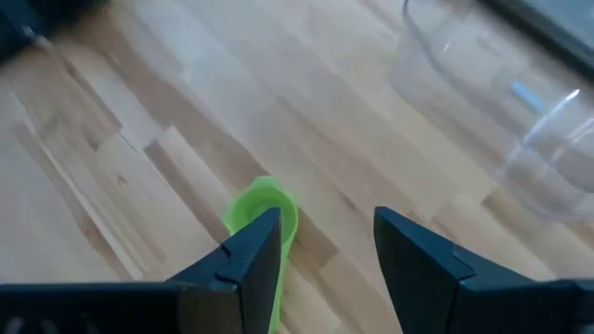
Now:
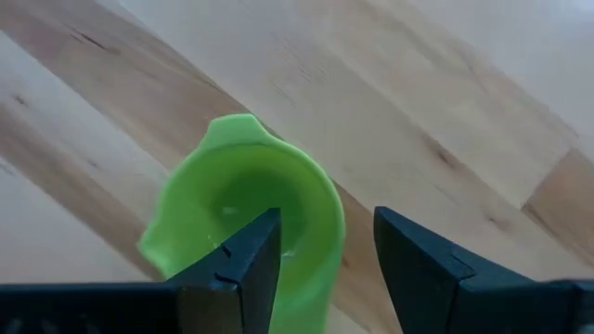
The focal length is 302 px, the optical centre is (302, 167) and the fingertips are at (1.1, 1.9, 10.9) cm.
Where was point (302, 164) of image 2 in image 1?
[290, 199]
